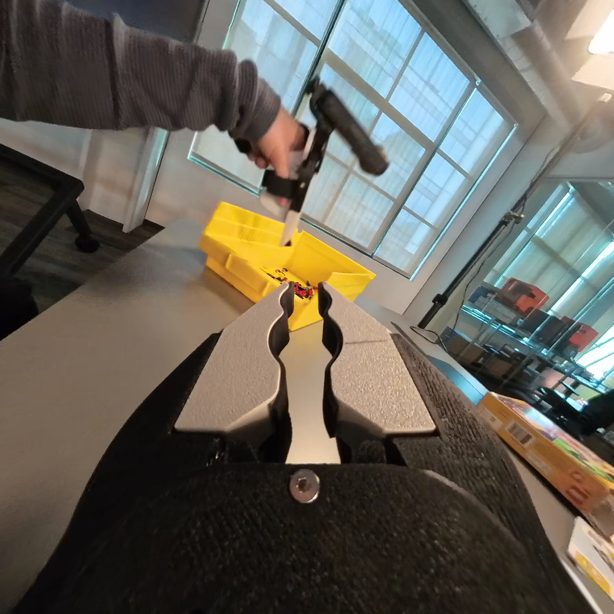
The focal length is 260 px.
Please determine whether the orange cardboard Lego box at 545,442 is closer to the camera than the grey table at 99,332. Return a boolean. false
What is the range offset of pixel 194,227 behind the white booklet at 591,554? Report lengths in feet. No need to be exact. 1
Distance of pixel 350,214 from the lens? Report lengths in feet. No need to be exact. 10
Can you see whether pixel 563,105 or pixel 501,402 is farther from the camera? pixel 563,105
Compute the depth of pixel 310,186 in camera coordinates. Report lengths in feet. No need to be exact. 9
